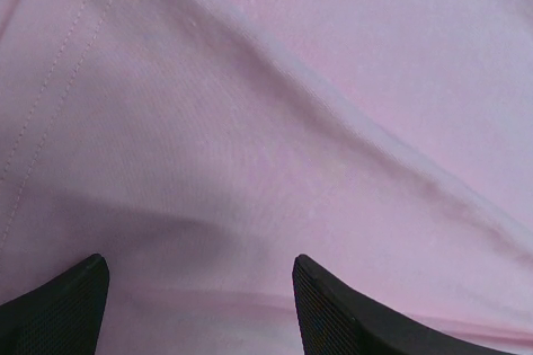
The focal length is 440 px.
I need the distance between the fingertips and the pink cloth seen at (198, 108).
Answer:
0.056 m
